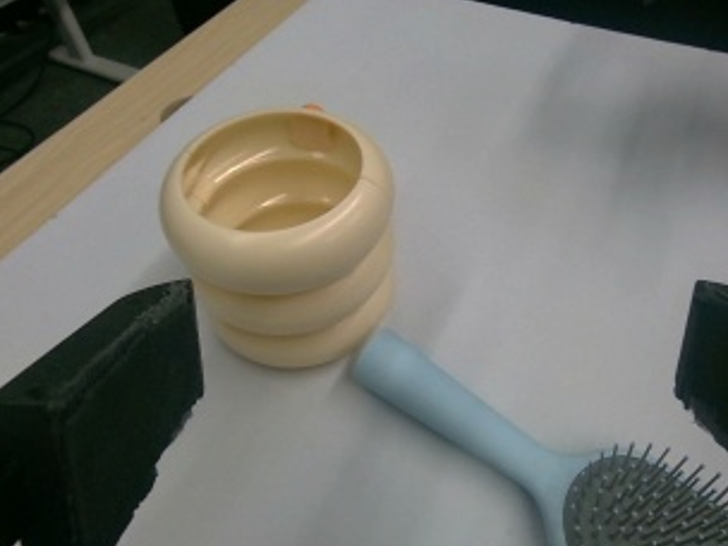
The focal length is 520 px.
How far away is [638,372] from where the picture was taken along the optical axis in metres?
0.268

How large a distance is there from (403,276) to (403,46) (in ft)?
0.835

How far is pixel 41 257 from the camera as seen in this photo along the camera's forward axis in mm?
332

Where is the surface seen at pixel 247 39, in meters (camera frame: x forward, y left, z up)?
(0.523, 0.115, 0.233)

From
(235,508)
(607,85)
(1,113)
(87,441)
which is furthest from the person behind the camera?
(1,113)

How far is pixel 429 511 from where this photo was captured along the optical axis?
233 millimetres

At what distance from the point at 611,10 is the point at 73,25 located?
66.30 inches

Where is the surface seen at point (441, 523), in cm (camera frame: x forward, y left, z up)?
(23.0, -3.5, -11.1)

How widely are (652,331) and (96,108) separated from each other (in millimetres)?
467

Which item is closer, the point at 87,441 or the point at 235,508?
the point at 87,441

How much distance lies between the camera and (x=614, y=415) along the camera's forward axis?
0.836 ft

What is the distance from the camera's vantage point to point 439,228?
1.093ft

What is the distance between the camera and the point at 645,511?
20.7cm

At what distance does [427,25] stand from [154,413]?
487 millimetres

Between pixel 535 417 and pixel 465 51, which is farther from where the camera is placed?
pixel 465 51

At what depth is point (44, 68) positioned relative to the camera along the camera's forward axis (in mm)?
1733

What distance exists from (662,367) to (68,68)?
1975 millimetres

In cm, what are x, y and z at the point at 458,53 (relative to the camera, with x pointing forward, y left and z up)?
(45.3, -8.4, 19.4)

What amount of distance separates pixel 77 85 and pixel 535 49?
1.663m

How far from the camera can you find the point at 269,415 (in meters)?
0.264

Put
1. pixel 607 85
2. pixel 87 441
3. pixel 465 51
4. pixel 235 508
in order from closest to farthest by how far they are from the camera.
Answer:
pixel 87 441 → pixel 235 508 → pixel 607 85 → pixel 465 51

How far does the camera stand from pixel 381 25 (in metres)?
0.485
